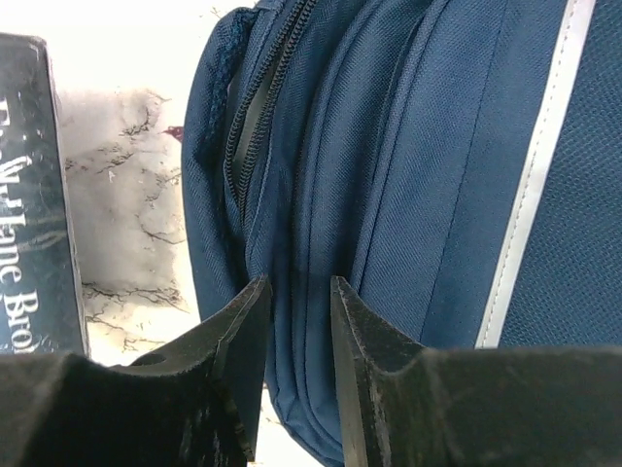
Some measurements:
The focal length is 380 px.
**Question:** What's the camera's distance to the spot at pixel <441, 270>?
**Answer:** 0.155 meters

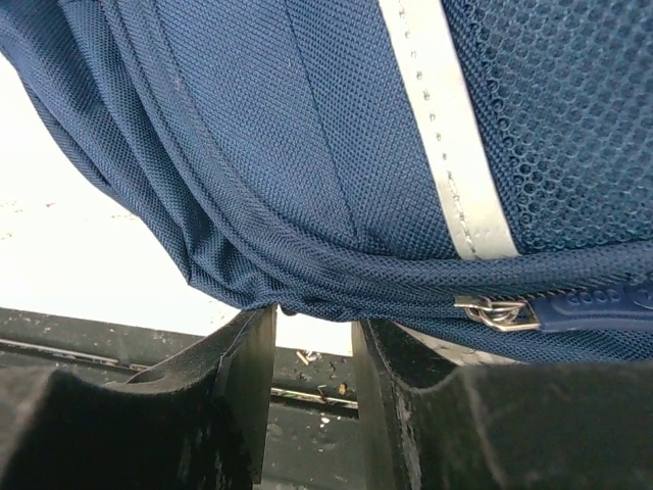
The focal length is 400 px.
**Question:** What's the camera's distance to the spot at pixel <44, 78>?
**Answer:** 0.108 meters

